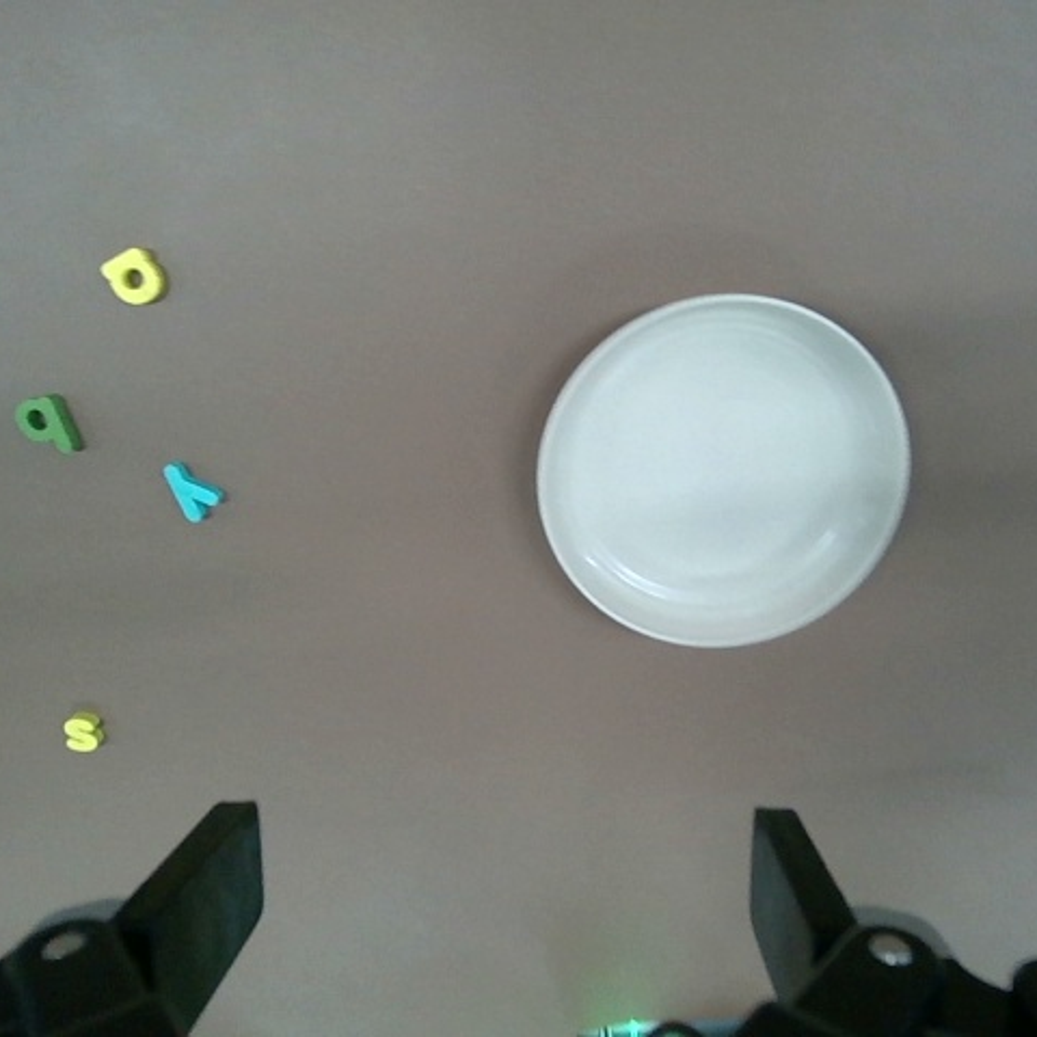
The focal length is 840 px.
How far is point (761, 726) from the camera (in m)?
0.534
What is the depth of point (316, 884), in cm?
58.4
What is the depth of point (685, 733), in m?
0.536
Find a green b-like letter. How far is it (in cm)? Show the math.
Position in the image: (42, 415)
Edges: (35, 398), (56, 448)
Size in the image = √((56 - 35)² + (448 - 398)²) = 54 px
Real size ≈ 2.8 cm
Depth = focal length · real size / size in the image = 840 · 2.8 / 54 = 43.6 cm
